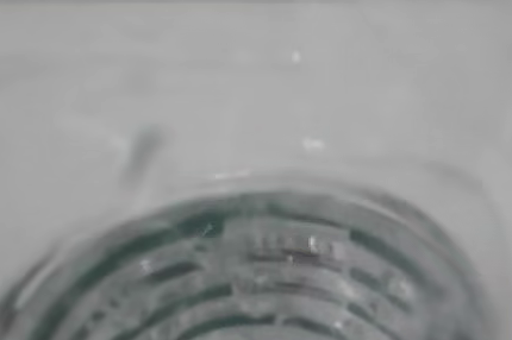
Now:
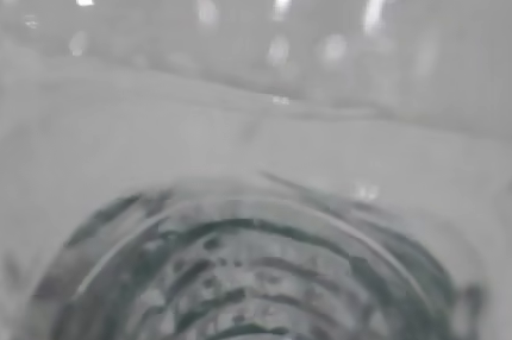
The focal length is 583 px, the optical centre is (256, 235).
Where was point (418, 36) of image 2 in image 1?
out of view
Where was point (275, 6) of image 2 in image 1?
out of view
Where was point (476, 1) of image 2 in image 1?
out of view
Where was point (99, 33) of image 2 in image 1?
out of view
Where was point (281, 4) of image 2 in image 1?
out of view
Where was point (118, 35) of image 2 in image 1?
out of view
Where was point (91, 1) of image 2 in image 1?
out of view
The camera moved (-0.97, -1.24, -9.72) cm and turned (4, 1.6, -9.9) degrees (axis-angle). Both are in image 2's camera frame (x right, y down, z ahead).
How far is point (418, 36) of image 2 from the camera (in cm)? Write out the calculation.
Same point in image 1: out of view, so can't triangulate
Depth ≈ 38.6 cm
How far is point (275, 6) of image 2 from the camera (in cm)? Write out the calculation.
Same point in image 1: out of view, so can't triangulate
Depth ≈ 38.9 cm
